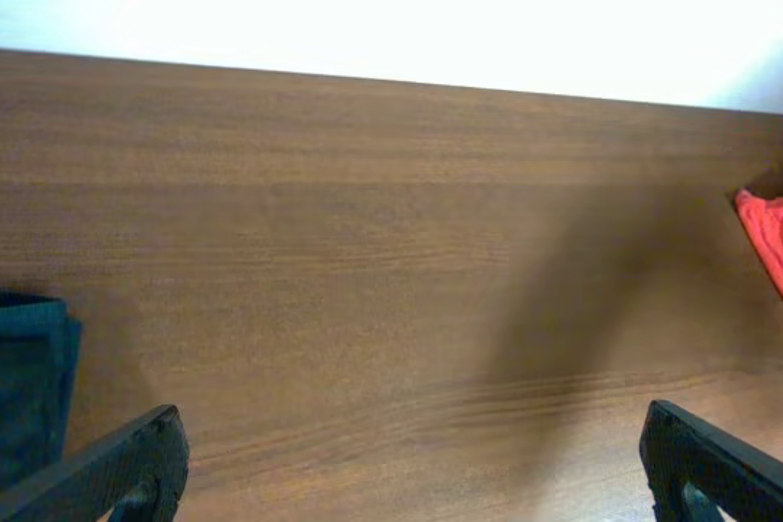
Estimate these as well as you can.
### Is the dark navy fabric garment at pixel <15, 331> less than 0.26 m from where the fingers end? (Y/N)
N

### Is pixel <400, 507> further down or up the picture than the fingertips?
down

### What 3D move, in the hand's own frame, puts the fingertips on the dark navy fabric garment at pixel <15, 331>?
0.280 m to the left / 0.113 m down / 0.197 m forward

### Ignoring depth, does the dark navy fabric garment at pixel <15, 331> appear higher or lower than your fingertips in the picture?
higher

